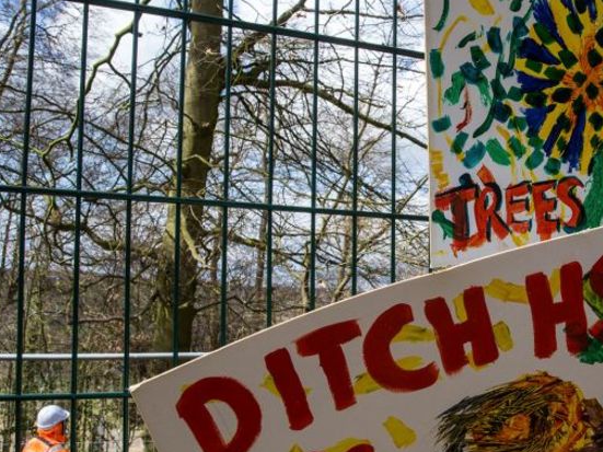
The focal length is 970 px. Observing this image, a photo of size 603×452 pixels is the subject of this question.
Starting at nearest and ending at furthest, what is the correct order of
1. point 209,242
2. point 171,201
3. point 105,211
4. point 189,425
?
point 189,425 → point 171,201 → point 105,211 → point 209,242

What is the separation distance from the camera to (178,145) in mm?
2930

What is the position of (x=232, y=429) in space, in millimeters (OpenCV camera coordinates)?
(-118, 353, 1691)

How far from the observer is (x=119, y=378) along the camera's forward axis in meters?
6.56

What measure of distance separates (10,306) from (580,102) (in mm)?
11398

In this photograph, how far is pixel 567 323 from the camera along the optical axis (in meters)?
1.88

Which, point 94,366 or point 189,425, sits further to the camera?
point 94,366

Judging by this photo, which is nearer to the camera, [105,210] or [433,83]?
[433,83]

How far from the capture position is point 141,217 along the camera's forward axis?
7.91 m

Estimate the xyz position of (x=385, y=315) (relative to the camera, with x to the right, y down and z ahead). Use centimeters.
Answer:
(15, 16, 177)

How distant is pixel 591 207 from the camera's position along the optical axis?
89.5 inches

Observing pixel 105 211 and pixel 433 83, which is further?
pixel 105 211

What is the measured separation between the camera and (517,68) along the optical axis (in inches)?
89.3

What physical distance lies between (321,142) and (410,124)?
2.52 feet

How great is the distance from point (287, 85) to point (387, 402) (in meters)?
4.61

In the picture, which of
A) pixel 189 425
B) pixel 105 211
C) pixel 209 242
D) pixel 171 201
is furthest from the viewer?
pixel 209 242

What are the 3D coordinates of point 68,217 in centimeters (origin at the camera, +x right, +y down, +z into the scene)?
(-163, -6, 708)

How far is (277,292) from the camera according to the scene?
20.5ft

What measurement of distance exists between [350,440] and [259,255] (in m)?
4.09

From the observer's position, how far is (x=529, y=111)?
7.44ft

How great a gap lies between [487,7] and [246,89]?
12.0ft

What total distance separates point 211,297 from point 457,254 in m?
5.22

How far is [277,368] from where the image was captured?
1712 millimetres
